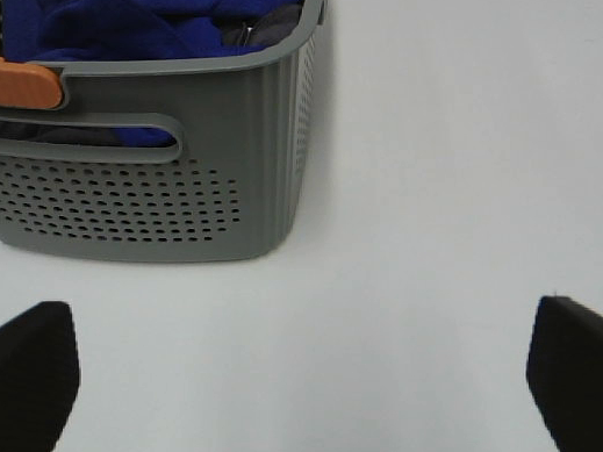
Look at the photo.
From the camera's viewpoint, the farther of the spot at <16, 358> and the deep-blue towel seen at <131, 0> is the deep-blue towel seen at <131, 0>.
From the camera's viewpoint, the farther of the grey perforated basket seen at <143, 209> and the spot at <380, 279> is the spot at <380, 279>.
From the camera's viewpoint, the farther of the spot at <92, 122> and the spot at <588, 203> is the spot at <588, 203>.
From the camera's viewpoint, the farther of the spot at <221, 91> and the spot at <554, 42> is the spot at <554, 42>.
